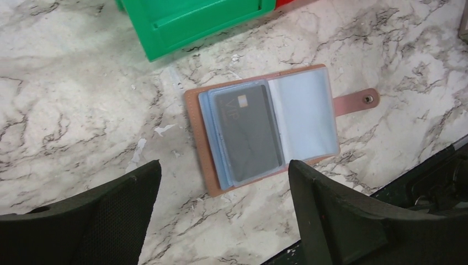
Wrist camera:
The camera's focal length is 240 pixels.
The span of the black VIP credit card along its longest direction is 0.086 m.
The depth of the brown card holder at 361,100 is 0.286 m.
